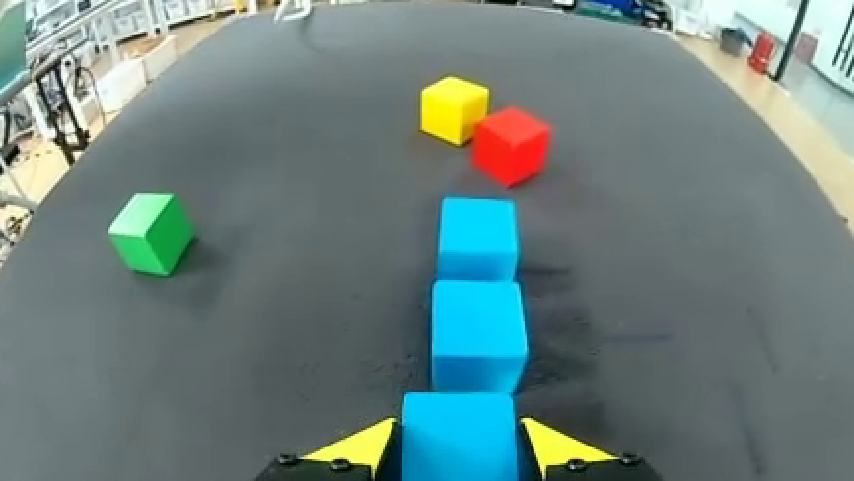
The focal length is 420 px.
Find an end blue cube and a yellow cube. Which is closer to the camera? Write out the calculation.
End blue cube: pixel (476, 227), depth ≈ 16.0 cm
Yellow cube: pixel (454, 105), depth ≈ 23.2 cm
Compare the depths: 16.0 < 23.2
Closer: end blue cube
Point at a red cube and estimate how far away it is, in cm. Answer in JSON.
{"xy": [511, 140], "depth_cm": 20.8}
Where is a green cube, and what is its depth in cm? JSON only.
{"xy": [152, 233], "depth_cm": 15.4}
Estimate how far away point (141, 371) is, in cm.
13.4
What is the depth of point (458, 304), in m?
0.135
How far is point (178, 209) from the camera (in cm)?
17.3
